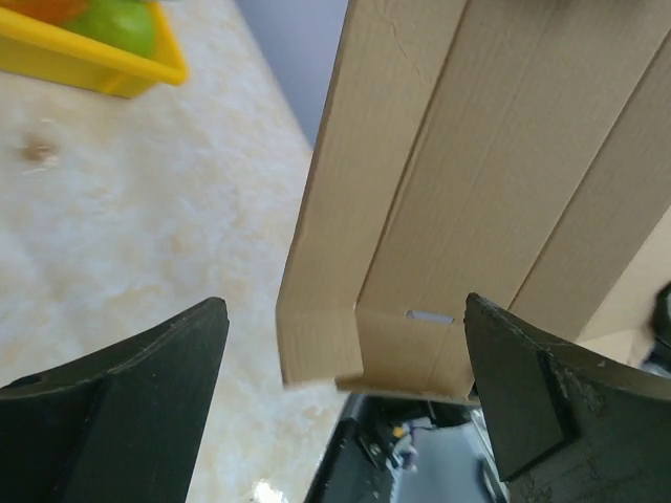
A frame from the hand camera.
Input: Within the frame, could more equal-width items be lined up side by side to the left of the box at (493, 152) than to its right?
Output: Yes
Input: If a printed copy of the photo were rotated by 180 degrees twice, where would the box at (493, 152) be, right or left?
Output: Right
